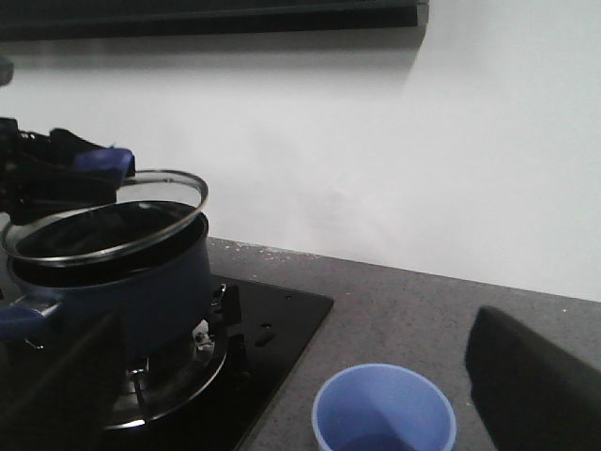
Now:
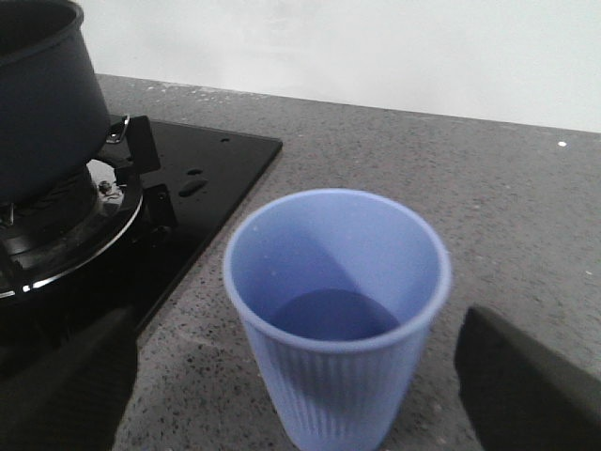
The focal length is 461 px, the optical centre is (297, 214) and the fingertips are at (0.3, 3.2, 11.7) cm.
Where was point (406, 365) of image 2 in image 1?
out of view
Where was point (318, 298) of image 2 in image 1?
[369, 441]
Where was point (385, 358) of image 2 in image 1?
out of view
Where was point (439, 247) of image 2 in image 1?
[448, 412]
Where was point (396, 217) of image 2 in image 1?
[420, 387]
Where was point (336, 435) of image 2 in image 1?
out of view
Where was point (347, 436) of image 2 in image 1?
out of view
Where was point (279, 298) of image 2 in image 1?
[342, 439]
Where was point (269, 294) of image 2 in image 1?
[336, 436]
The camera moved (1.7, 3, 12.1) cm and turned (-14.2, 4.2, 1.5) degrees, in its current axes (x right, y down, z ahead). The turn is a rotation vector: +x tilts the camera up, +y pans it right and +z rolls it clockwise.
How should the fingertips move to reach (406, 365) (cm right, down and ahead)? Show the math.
In image 1: out of view, so can't triangulate
Depth ≈ 16.7 cm
Right of the camera = (x - centre x) · depth / focal length = (406 - 297) · 16.7 / 461 = 3.9 cm
Down from the camera = (y - centre y) · depth / focal length = (365 - 214) · 16.7 / 461 = 5.5 cm
From the fingertips = (right, down, depth) - fingertips = (3.9, 5.5, 16.7) - (0.3, 3.2, 11.7) = (3.6, 2.3, 5.0) cm
Would the fingertips close on that exact spot? no
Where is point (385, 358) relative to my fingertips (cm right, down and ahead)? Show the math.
In image 1: out of view, so can't triangulate
Depth ≈ 15.2 cm
Right of the camera = (x - centre x) · depth / focal length = (385 - 297) · 15.2 / 461 = 2.9 cm
Down from the camera = (y - centre y) · depth / focal length = (358 - 214) · 15.2 / 461 = 4.7 cm
From the fingertips = (right, down, depth) - fingertips = (2.9, 4.7, 15.2) - (0.3, 3.2, 11.7) = (2.6, 1.5, 3.5) cm
Would the fingertips close on that exact spot? no
